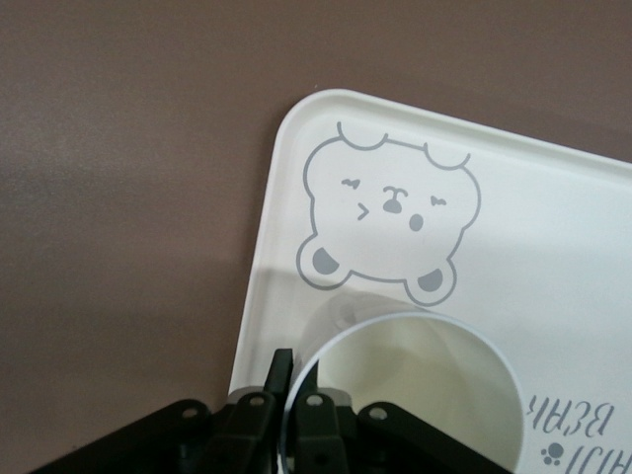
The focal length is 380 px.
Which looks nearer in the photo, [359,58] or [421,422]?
[421,422]

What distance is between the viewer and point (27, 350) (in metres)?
0.194

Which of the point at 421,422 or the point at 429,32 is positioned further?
the point at 429,32

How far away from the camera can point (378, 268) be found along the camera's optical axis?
0.700 ft

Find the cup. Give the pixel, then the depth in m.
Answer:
[415, 395], 0.196 m

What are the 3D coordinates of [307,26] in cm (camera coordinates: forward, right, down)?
(20.1, -0.6, -11.4)

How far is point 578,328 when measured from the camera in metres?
0.237

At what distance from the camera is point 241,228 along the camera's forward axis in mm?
205

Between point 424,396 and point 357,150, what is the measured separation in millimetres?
132

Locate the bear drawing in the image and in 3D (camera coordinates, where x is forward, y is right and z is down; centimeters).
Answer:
(390, 222), at (21.2, 4.0, -1.0)

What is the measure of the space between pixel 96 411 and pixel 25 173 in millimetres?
127

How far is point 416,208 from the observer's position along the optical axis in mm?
214

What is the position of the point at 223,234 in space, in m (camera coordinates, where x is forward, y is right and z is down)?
(0.204, -0.051, -0.004)

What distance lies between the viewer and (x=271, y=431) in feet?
0.359

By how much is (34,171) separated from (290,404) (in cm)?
17.1

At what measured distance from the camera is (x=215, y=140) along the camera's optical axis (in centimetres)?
19.9

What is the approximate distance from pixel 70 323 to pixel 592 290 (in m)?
0.302

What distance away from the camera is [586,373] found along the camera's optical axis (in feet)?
0.791
